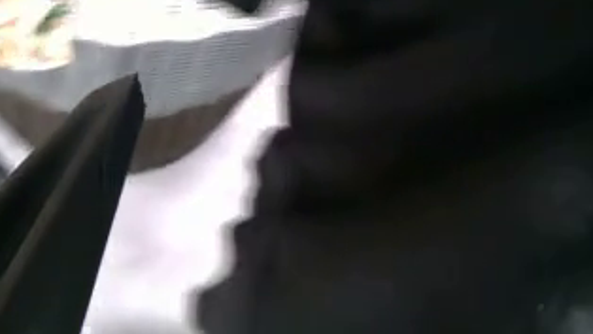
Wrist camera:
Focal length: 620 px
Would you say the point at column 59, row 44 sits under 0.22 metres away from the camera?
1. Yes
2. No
2.
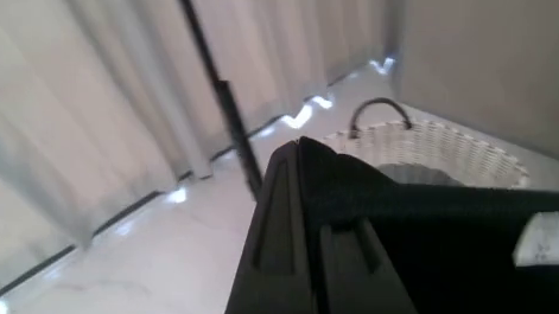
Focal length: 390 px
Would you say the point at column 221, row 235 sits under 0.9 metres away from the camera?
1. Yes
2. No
2.
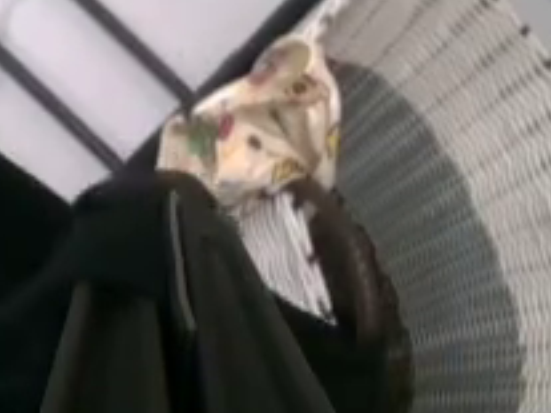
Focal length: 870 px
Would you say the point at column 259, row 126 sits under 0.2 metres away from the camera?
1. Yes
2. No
2.
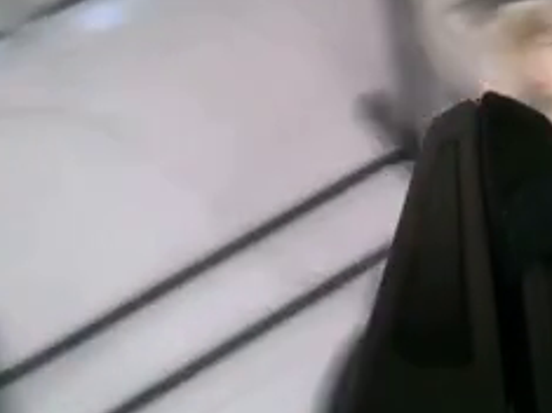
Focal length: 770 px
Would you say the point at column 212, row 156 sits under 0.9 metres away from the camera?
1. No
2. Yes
1.
